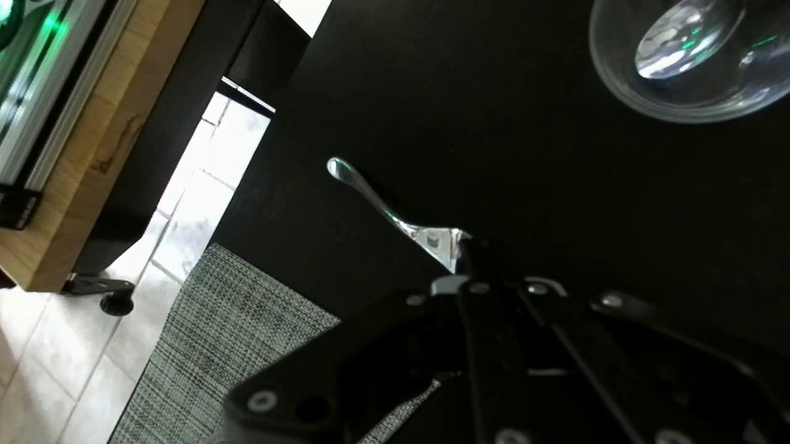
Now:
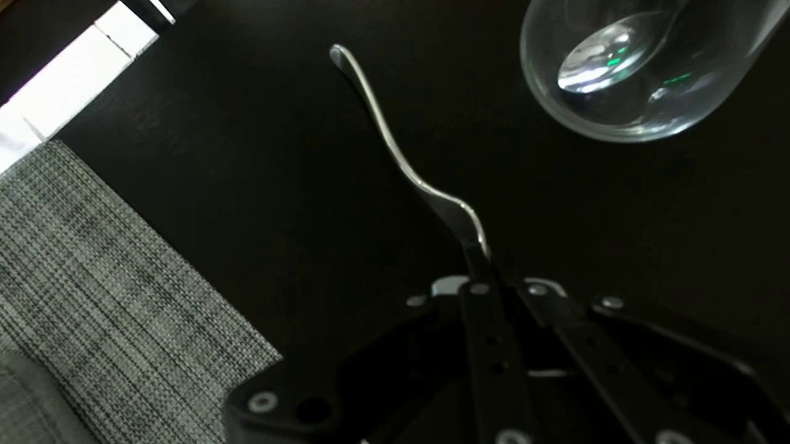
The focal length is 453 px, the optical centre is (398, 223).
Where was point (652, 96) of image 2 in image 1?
[741, 62]
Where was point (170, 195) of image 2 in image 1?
[313, 268]
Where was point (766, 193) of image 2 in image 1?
out of view
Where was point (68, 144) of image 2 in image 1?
[223, 245]
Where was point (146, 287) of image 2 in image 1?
hidden
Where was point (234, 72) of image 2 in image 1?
[332, 147]
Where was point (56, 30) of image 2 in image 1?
[173, 143]
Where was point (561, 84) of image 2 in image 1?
[642, 73]
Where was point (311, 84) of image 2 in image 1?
[401, 139]
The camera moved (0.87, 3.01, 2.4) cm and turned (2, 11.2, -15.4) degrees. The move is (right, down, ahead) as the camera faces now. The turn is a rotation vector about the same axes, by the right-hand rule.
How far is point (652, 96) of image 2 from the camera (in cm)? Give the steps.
Same point in image 1: (741, 62)
Lens distortion: small
Corrected for the turn = (741, 62) rotated by (-2, -11.2, 15.4) degrees = (640, 171)
Shift in y = 171 − 96 = 75 px
Pixels from centre = 171 − 223 = -52 px
Depth = (focal length × move down − pixels from centre × move ahead) ÷ shift = (453 × 3.01 − (-52) × 2.4) ÷ 75 = (1363.53 − (-124.8)) ÷ 75 = 1488.33 ÷ 75 = 19.8 cm
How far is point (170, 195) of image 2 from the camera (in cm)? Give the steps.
Same point in image 1: (313, 268)
Lens distortion: small
Corrected for the turn = (313, 268) rotated by (-2, -11.2, 15.4) degrees = (205, 249)
Shift in y = 249 − 195 = 54 px
Pixels from centre = 249 − 223 = 26 px
Depth = (focal length × move down − pixels from centre × move ahead) ÷ shift = (453 × 3.01 − 26 × 2.4) ÷ 54 = (1363.53 − 62.4) ÷ 54 = 1301.13 ÷ 54 = 24.1 cm
